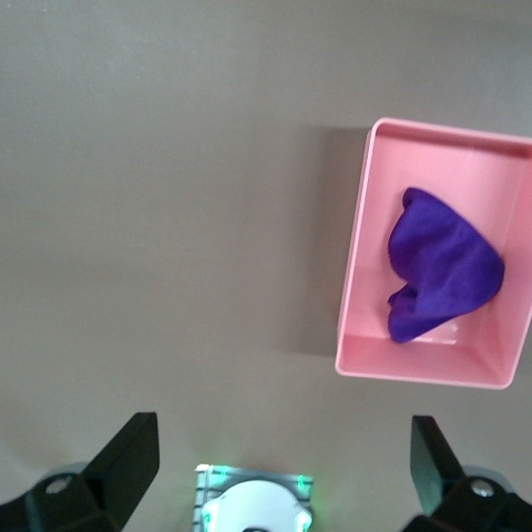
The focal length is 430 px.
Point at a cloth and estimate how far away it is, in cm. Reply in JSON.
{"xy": [442, 267], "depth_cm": 57.9}
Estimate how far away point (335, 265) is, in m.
0.62
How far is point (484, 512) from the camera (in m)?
0.10
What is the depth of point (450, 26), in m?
0.53
